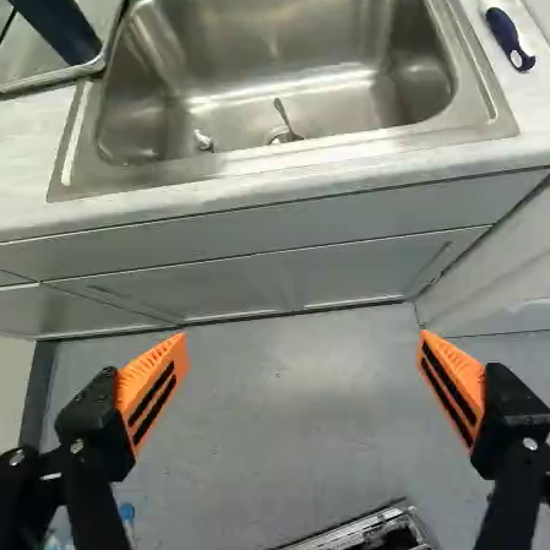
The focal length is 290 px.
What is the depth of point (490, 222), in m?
0.520
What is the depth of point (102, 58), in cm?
45.9
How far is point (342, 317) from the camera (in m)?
1.091
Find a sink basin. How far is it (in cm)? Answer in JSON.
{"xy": [366, 53], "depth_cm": 61.7}
